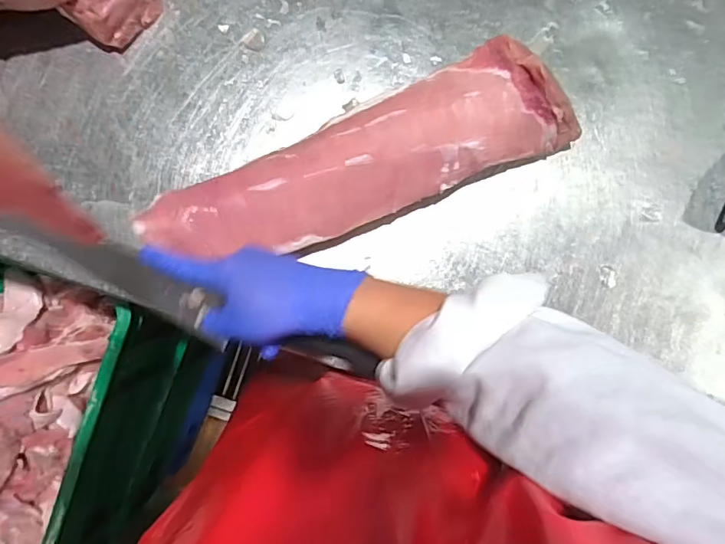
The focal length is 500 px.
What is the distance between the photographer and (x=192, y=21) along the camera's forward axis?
1.795 ft

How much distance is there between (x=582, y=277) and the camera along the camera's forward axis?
54.9 centimetres

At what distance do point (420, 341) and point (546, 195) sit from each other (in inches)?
12.16

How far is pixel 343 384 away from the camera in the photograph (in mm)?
436

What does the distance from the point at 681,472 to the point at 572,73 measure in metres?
0.464

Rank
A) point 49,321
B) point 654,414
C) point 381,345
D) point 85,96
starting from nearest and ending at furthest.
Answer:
point 654,414 < point 381,345 < point 85,96 < point 49,321

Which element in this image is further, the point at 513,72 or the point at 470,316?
the point at 513,72

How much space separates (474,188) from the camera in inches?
21.83

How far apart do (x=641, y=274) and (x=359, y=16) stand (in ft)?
1.378

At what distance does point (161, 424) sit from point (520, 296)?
754 millimetres

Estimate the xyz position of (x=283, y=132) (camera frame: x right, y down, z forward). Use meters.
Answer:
(-0.085, -0.150, 0.544)

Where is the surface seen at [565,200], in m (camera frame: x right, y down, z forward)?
(0.222, -0.078, 0.552)

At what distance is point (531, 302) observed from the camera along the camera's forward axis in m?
0.330

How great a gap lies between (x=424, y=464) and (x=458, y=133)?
0.311m

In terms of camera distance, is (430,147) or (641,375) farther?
(430,147)

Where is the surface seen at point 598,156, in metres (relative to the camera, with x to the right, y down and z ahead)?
(0.262, -0.128, 0.560)

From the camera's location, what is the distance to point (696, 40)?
1.873 feet

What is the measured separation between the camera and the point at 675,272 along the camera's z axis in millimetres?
556

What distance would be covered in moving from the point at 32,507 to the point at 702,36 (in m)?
1.143

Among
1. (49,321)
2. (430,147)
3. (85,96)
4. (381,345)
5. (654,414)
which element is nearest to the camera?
(654,414)

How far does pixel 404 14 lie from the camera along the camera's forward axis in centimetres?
55.6

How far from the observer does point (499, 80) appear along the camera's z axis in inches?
19.61
